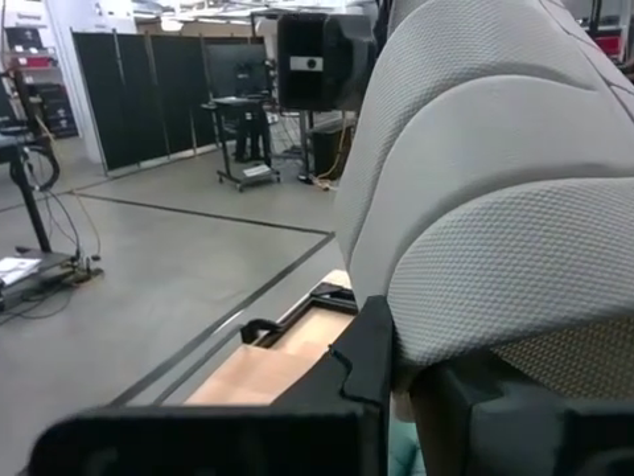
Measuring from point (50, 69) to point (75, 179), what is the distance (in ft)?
4.562

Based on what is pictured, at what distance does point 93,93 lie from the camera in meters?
5.119

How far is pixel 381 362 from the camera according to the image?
0.230 ft

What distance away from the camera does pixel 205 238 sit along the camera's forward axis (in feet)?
11.711

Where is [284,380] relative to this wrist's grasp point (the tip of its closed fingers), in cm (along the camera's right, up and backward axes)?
(-6.1, -16.3, -44.8)

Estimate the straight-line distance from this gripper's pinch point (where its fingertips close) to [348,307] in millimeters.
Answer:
856

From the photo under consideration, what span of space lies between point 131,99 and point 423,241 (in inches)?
235.75

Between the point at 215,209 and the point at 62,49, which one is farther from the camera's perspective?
the point at 62,49

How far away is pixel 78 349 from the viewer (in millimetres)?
2333

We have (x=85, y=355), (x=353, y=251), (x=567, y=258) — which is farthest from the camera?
(x=85, y=355)

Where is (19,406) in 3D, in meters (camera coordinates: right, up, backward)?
(-1.299, -0.739, -1.978)

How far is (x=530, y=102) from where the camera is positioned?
0.088 meters

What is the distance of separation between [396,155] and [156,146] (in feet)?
20.014

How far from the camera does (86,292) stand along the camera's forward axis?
9.443 feet

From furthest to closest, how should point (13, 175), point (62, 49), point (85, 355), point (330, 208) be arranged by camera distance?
point (62, 49) > point (330, 208) > point (13, 175) > point (85, 355)

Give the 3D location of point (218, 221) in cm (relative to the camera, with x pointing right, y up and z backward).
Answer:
(-86.1, 14.5, -389.5)

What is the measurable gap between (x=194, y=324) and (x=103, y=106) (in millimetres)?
3852

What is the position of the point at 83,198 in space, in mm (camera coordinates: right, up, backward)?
(-2431, 407, -4711)

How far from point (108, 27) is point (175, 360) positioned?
15.427 ft

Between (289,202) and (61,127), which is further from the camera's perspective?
(61,127)

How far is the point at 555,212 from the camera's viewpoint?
0.074 metres

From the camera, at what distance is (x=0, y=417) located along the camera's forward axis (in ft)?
6.327

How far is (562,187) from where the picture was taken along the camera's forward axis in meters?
0.076

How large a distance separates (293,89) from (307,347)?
650mm

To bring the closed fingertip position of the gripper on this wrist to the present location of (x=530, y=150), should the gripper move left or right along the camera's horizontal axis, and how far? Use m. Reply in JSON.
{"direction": "right", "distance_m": 0.022}

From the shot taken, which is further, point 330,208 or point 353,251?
point 330,208

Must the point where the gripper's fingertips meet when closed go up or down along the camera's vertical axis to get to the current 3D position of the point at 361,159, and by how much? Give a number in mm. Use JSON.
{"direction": "up", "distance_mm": 42}
